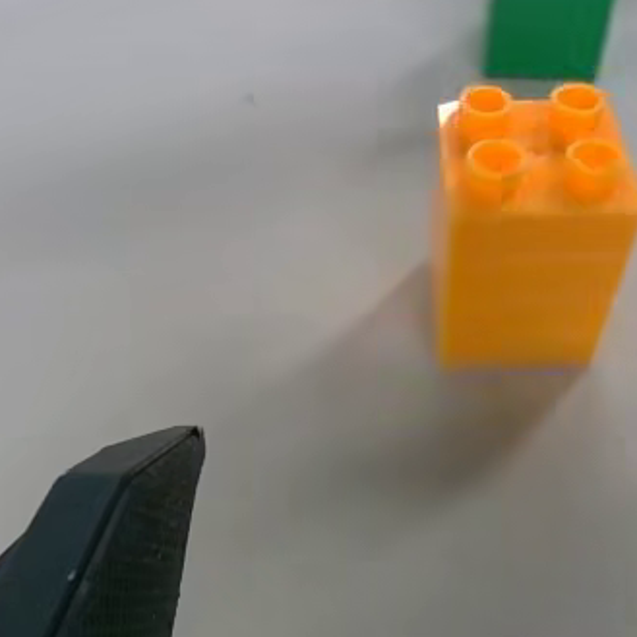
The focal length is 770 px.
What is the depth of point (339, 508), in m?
0.13
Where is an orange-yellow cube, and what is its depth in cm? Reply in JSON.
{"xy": [539, 194], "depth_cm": 12.7}
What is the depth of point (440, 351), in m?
0.15
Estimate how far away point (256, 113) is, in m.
0.20
